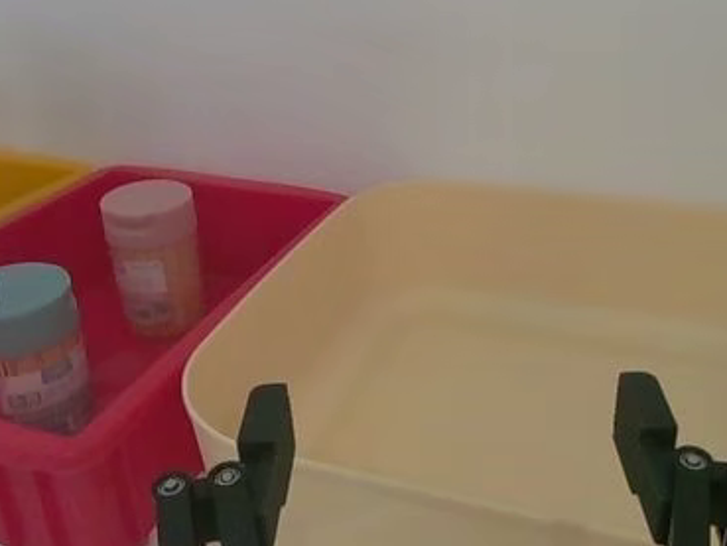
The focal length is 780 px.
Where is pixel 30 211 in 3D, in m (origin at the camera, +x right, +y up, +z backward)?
(-0.192, 0.036, -0.462)

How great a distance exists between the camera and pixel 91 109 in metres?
0.534

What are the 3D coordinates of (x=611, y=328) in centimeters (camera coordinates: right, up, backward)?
(14.6, -3.2, -44.8)

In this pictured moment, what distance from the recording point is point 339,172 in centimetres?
49.5

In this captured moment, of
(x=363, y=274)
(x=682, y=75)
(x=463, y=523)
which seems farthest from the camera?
(x=363, y=274)

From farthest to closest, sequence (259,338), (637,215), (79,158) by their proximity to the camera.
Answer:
(79,158), (637,215), (259,338)

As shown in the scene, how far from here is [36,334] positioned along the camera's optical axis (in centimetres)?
34.0

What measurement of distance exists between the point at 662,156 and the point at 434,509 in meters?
0.278

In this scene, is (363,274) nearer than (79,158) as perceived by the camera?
Yes

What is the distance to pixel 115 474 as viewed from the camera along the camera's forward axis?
0.972ft

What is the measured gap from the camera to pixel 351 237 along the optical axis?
44.3cm

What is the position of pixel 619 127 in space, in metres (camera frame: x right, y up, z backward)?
(0.142, 0.081, -0.417)

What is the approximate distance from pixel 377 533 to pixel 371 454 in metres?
0.148

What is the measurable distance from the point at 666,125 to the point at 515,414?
0.176 meters

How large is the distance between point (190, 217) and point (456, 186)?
155mm

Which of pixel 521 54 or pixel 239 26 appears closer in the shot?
pixel 521 54

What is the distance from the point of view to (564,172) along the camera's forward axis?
1.450ft

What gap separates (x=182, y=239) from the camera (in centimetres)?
43.8

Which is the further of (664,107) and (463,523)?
(664,107)

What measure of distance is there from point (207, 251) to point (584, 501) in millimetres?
290

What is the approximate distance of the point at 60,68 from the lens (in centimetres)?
52.7

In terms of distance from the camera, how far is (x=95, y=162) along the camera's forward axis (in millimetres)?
549

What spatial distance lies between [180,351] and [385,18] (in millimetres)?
224
